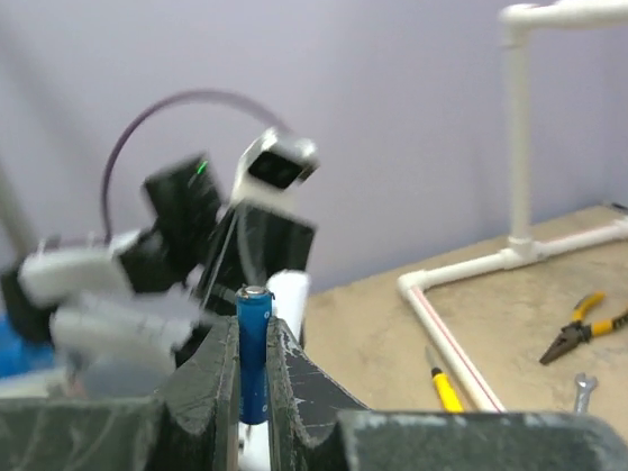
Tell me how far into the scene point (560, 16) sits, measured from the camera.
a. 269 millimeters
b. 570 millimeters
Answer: b.
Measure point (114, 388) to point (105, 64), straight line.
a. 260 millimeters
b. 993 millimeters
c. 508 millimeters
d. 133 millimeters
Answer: c.
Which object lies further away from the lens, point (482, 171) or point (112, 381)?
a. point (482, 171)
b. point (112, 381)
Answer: a.
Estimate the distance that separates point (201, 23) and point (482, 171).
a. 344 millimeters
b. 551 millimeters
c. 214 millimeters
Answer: b.
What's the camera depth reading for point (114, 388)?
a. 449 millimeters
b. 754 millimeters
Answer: b.
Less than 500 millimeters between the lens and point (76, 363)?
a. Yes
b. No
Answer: b.
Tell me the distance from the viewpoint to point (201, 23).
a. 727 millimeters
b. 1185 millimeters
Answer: a.
